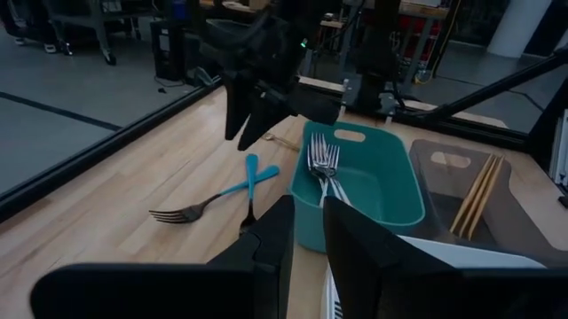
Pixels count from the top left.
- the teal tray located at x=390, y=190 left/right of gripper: right
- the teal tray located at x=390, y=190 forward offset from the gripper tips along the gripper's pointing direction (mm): 271
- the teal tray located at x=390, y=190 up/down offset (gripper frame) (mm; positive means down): 120
